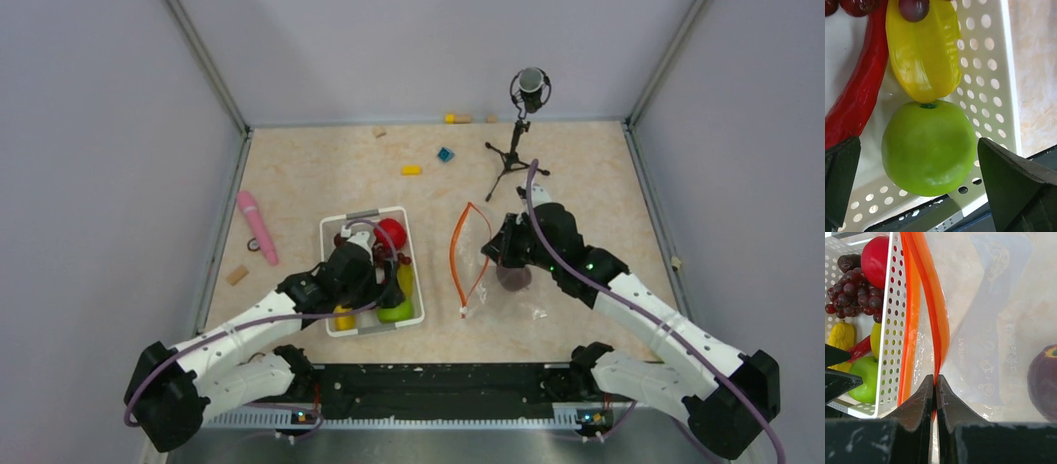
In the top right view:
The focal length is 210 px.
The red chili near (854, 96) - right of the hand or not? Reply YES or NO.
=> NO
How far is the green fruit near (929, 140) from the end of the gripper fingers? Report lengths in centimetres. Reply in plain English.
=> The gap from the gripper tips to the green fruit near (929, 140) is around 0.9 centimetres.
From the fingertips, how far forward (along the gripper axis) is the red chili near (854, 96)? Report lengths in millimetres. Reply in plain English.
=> Depth-wise, along the approach, the red chili near (854, 96) lies in front of the fingers by 27 millimetres.
